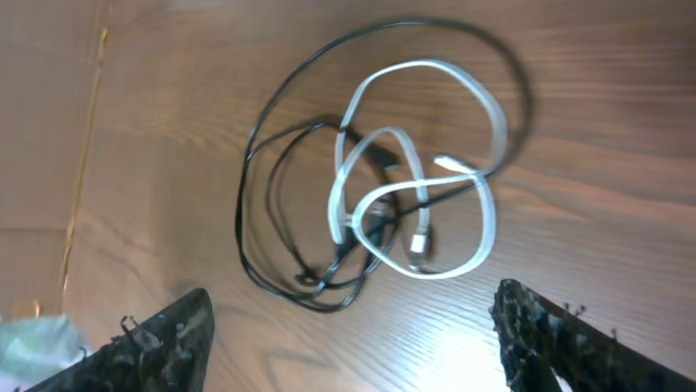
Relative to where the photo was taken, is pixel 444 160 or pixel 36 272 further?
pixel 36 272

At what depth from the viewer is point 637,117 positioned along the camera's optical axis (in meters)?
0.211

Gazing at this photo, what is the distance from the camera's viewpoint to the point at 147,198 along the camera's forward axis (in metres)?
0.605

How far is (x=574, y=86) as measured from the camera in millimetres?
233

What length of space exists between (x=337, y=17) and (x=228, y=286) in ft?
1.115

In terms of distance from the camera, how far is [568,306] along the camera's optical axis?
225 mm

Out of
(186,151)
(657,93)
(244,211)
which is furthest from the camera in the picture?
(186,151)

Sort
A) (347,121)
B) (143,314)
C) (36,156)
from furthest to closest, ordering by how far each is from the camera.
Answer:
(36,156) > (143,314) > (347,121)

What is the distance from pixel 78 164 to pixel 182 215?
1.572 feet

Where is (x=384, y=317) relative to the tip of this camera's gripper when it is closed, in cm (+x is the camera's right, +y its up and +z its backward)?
(3.5, -7.2, -21.2)

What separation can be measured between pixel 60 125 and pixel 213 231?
22.75 inches

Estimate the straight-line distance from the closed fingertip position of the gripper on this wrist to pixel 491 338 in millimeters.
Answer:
202

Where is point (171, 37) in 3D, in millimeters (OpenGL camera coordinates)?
(-295, 267, -597)

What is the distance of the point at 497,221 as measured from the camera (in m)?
0.256

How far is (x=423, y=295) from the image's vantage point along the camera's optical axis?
28.6 centimetres

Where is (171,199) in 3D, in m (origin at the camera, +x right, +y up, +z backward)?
(-0.272, -0.009, -0.551)

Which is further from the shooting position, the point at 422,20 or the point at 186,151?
the point at 186,151

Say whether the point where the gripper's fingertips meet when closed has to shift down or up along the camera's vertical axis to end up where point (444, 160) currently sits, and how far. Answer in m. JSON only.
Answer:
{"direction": "up", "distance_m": 0.062}

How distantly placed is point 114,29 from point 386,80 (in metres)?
0.744

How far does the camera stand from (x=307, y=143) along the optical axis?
0.379 meters

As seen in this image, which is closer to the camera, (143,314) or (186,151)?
(186,151)

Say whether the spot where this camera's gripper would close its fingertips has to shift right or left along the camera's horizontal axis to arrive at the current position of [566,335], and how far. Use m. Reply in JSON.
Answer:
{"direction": "right", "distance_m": 0.044}

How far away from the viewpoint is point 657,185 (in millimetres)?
203

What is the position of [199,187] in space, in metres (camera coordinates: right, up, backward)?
(-0.208, 0.009, -0.505)

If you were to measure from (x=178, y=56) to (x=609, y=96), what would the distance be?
0.588 meters

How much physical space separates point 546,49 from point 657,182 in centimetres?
11.1

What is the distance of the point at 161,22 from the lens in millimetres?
626
